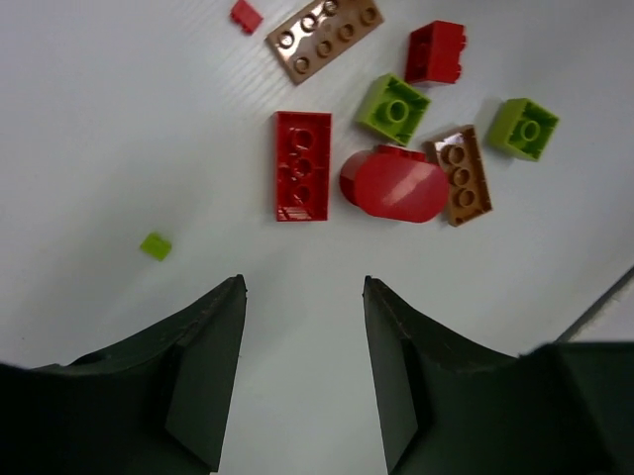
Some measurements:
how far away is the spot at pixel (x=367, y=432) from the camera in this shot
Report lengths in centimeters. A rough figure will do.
I'd say 32 centimeters.
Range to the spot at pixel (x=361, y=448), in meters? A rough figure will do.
I'd say 0.33 meters.
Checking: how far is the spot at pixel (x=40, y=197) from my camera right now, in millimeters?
It's 219 millimeters away.
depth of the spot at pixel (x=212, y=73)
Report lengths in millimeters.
Estimated at 221 millimeters.
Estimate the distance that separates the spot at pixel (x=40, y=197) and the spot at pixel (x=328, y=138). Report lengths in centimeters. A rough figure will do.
Estimated: 17 centimeters.
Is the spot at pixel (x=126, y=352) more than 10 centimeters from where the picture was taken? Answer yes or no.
No
